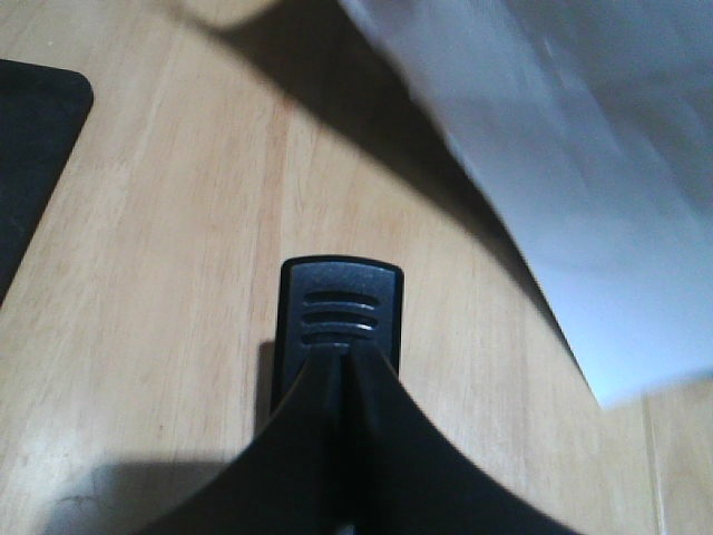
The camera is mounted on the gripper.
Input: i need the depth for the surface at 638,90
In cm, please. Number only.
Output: 16.8
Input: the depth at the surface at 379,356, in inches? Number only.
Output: 4.3
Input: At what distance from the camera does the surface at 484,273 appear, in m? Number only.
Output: 0.230
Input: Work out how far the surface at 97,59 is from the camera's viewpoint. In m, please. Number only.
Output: 0.267
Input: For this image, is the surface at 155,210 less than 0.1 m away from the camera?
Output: no
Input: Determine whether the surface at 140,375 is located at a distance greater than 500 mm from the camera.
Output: no
